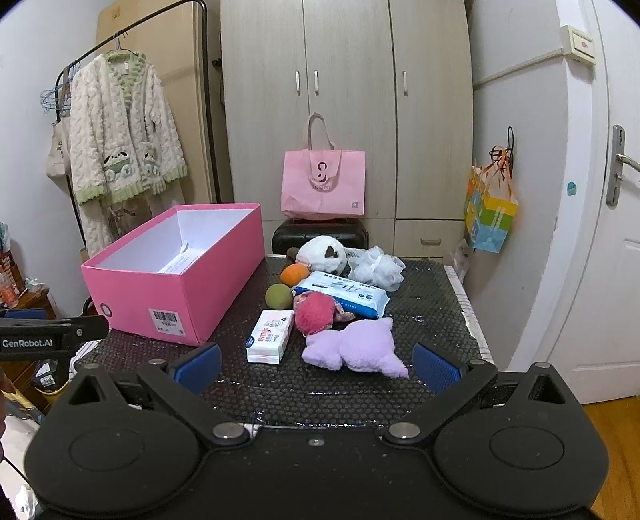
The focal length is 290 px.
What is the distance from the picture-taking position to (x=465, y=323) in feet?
1.267

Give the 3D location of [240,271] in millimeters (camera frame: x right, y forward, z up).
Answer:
(-121, 473, 10)

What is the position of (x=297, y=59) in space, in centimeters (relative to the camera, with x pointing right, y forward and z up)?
(-7.1, 94.4, 86.0)

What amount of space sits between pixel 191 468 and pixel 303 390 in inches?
10.59

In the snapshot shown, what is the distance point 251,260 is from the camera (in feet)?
1.722

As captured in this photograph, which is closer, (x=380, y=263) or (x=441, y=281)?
(x=380, y=263)

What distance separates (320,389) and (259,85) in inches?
45.68

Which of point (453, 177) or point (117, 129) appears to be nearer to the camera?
point (117, 129)

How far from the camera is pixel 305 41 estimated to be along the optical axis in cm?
90.4

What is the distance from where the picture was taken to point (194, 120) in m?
1.166

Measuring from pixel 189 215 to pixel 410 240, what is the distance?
3.261ft

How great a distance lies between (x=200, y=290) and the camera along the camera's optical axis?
1.148 feet

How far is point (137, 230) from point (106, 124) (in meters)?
0.746

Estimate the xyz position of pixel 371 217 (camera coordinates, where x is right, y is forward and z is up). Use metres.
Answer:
(0.241, 1.251, 0.261)

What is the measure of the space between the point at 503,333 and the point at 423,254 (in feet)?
1.875

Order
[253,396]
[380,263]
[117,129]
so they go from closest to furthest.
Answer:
[253,396]
[380,263]
[117,129]

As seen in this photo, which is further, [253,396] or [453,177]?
[453,177]

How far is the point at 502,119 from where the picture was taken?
790mm

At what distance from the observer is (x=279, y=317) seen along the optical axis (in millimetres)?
381

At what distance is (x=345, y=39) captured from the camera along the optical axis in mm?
890

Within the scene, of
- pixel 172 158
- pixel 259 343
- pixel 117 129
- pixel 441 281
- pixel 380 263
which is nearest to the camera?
pixel 259 343

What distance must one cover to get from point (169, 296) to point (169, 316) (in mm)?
34

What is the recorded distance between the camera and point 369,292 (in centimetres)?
41.4
